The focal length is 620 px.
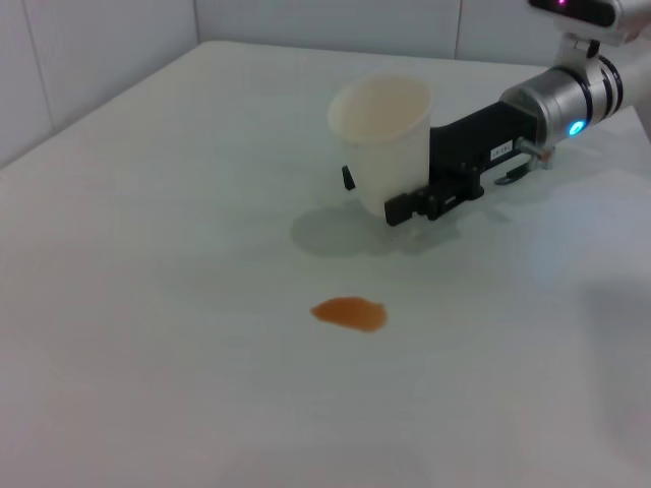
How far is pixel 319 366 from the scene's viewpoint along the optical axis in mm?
355

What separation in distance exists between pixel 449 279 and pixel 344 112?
0.136m

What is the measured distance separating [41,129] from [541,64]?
655 mm

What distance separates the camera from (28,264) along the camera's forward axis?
0.433 m

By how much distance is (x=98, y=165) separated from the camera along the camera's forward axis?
57.2cm

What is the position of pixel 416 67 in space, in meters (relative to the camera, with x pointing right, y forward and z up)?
(0.135, 0.858, 0.247)

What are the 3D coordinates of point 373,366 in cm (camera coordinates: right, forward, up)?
(3.2, 35.6, -6.9)

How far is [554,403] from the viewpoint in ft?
1.104

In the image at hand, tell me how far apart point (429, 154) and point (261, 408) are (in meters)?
0.218

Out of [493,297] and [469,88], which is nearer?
[493,297]

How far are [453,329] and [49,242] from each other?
0.295 m

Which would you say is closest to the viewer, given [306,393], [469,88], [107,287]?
[306,393]

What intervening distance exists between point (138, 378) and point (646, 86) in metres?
0.445

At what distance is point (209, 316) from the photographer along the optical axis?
1.281ft

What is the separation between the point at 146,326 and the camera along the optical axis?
0.380 m

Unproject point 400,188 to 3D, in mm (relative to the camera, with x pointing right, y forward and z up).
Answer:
(57, 432, 41)

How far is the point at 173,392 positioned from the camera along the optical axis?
1.099 ft

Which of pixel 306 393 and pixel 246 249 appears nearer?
pixel 306 393

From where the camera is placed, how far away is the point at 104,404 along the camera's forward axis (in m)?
0.327

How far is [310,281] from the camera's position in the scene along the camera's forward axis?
0.426 metres

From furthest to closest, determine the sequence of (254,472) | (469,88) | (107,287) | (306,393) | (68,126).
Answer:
(469,88)
(68,126)
(107,287)
(306,393)
(254,472)

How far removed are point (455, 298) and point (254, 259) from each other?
5.63 inches

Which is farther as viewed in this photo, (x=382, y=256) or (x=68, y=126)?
(x=68, y=126)
